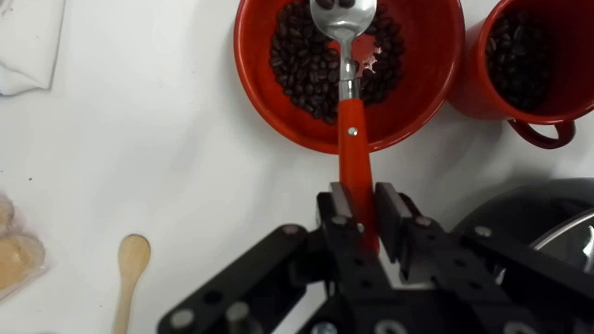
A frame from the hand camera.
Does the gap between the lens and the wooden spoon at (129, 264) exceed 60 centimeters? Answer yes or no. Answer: No.
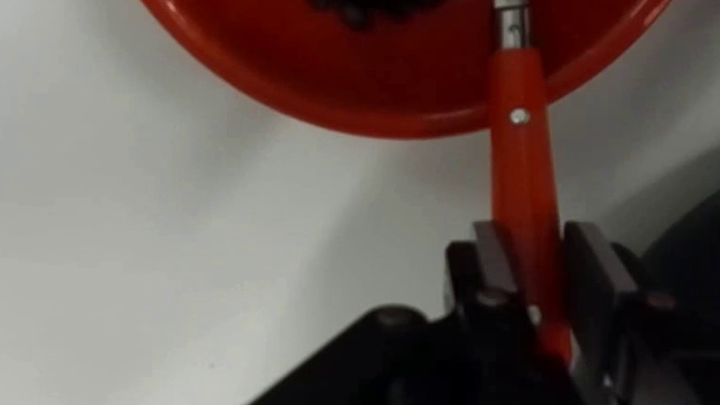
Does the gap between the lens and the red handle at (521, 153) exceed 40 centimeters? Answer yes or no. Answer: No.
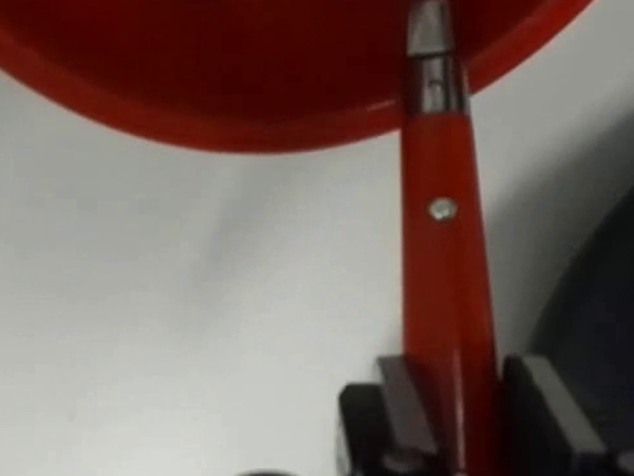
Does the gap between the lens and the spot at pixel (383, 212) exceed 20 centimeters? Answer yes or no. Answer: Yes.
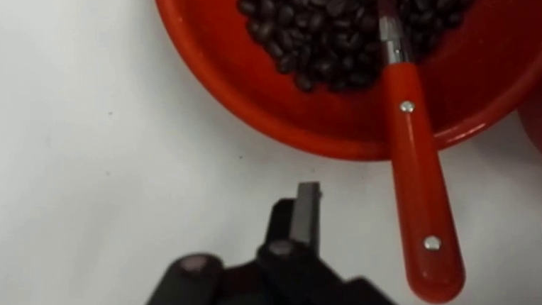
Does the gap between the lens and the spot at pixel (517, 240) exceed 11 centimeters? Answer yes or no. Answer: Yes.
